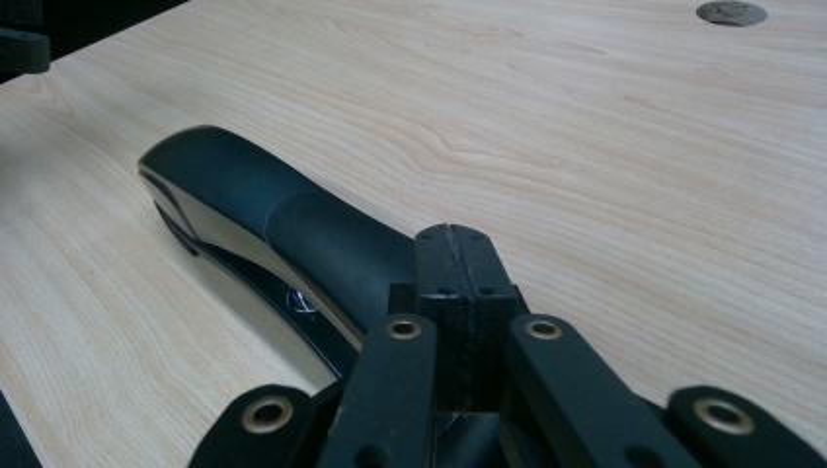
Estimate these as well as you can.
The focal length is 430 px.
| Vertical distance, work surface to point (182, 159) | 6 centimeters |
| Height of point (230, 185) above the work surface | 6 centimeters |
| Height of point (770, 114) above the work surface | 0 centimeters |
